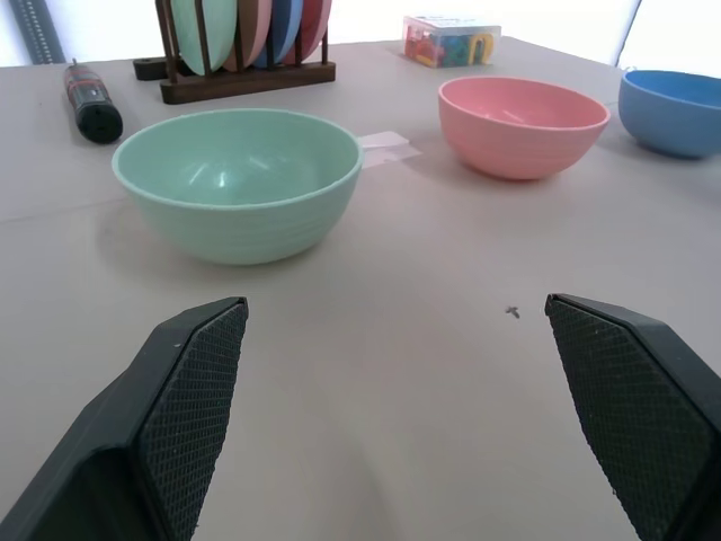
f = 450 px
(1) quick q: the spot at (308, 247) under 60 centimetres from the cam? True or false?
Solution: true
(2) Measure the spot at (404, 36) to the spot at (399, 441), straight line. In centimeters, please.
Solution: about 68.0 centimetres
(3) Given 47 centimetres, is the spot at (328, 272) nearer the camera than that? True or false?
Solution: true
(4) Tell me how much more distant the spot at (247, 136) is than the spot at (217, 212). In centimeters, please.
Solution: about 10.4 centimetres
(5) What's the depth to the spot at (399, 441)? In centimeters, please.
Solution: about 17.1 centimetres
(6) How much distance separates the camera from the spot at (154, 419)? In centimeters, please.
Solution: about 6.0 centimetres
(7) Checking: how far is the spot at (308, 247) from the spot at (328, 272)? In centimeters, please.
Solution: about 1.8 centimetres
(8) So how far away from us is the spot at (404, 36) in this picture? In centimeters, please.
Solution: about 69.2 centimetres
